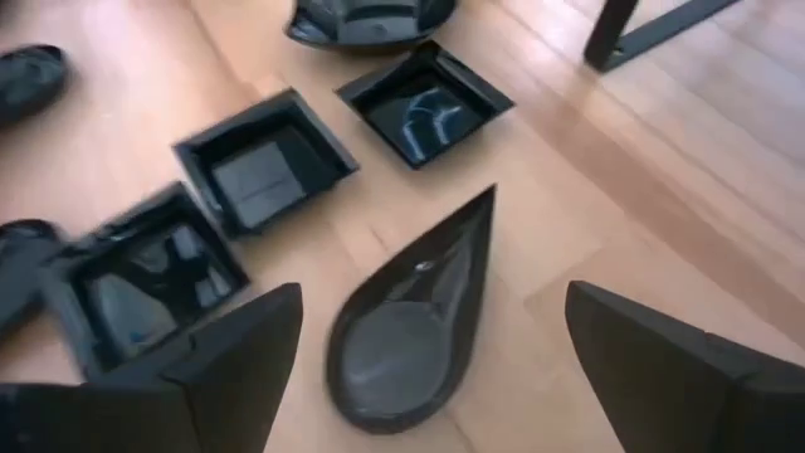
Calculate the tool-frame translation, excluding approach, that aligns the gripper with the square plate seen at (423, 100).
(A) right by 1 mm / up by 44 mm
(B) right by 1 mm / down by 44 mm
(A)
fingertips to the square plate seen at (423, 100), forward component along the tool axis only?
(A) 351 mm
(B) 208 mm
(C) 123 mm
(C)
